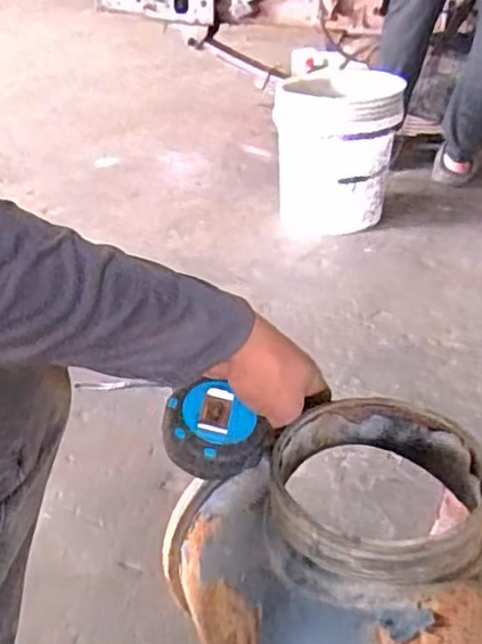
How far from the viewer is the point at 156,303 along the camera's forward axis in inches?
17.63

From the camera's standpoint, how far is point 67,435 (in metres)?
1.08

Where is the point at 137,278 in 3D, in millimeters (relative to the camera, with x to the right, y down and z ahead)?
(-67, -27, 443)

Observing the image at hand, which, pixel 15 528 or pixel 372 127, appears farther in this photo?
pixel 372 127

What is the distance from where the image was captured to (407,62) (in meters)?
2.33

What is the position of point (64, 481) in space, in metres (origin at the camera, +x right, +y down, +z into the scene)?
(-0.263, 0.238, 1.001)

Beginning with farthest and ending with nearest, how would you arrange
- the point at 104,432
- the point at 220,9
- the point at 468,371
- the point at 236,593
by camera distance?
1. the point at 220,9
2. the point at 468,371
3. the point at 104,432
4. the point at 236,593

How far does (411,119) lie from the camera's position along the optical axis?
7.559 ft

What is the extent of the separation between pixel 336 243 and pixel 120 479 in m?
0.94

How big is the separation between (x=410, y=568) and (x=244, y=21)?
239.1cm

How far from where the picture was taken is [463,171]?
204.0 centimetres

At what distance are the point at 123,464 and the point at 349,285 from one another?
749 mm

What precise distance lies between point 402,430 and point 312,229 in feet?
4.30

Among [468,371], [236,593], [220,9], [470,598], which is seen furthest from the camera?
[220,9]

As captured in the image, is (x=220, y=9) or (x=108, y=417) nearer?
(x=108, y=417)

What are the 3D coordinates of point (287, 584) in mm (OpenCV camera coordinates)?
(33, 184, 478)

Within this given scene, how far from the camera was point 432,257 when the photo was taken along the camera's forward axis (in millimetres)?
1684

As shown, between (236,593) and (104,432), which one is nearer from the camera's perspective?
(236,593)

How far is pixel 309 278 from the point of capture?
162.1 cm

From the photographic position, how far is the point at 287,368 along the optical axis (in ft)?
1.67

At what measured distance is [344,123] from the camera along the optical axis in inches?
65.61

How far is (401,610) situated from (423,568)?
0.03 meters

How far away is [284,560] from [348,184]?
1.35 m
